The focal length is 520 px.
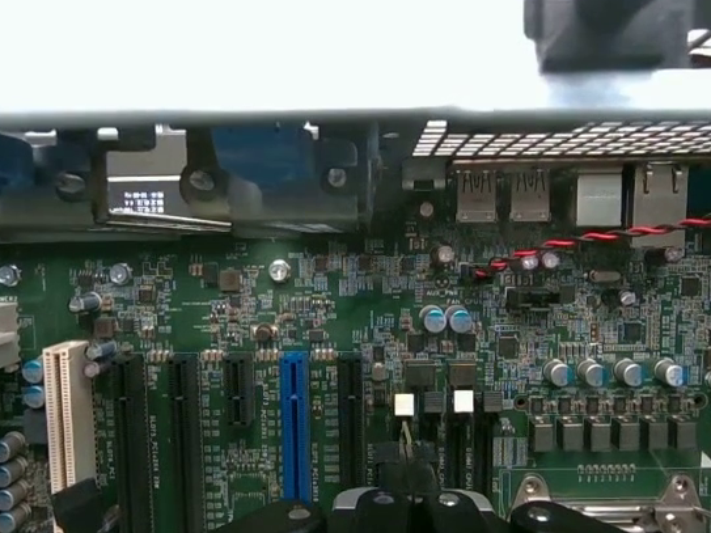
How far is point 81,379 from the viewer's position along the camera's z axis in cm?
18.5

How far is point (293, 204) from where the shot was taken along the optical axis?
3.14 inches

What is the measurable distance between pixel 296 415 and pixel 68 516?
83 mm

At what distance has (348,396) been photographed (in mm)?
182

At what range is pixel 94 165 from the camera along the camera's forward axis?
8.0 cm

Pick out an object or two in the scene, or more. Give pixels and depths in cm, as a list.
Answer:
- motherboard (342,301): 19.0 cm

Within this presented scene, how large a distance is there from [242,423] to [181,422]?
0.023 m

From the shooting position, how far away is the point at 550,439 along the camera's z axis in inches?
7.18

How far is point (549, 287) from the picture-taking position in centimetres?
18.6

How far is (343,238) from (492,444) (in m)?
0.094

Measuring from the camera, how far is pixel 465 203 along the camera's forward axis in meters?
0.171

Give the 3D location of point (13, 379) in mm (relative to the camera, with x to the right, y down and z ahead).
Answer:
(-129, 43, 195)

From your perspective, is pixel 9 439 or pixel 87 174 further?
pixel 9 439

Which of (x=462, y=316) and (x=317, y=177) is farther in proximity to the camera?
(x=462, y=316)

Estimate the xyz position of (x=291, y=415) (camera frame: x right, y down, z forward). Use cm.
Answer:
(-2.3, 5.3, 18.2)

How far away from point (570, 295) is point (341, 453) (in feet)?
0.336

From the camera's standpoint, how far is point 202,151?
0.253 feet
